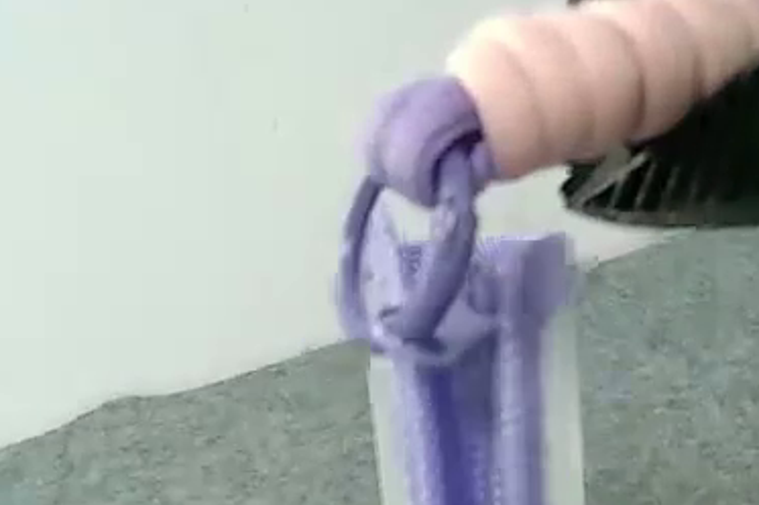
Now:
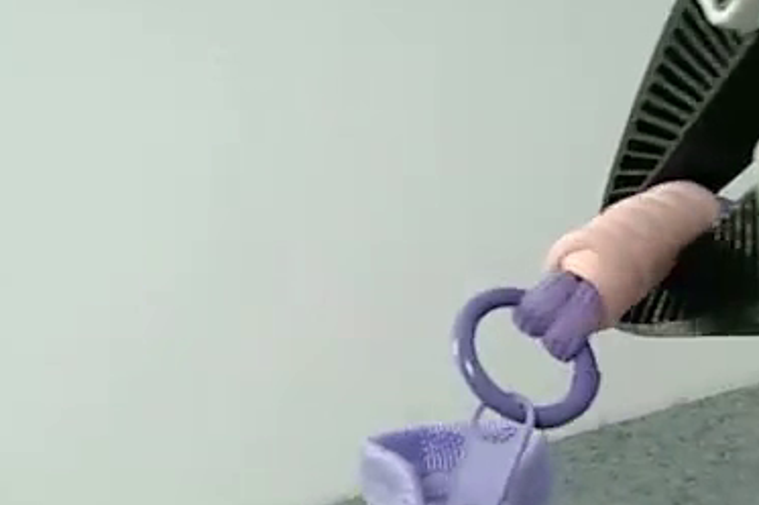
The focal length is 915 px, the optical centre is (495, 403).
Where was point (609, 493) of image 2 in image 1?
[584, 338]
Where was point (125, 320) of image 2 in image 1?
[62, 161]
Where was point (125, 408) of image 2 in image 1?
[71, 257]
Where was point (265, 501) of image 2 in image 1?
[229, 354]
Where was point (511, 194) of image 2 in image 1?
[477, 12]
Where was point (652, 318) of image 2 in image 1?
moved
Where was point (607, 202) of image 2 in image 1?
out of view
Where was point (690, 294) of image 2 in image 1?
moved
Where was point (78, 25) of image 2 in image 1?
out of view
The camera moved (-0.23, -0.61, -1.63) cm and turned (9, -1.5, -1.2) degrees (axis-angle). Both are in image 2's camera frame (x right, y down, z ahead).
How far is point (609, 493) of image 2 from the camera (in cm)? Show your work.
Same point in image 1: (584, 338)
Lens distortion: small
Corrected for the turn = (584, 338) rotated by (-9, 1.5, 1.2) degrees = (608, 484)
Disparity in y = 484 − 493 = -9 px, too small to triangulate
Depth by eye ≈ 50.7 cm
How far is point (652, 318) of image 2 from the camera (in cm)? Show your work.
Same point in image 1: it moved, so can't triangulate
Depth by eye ≈ 17.5 cm
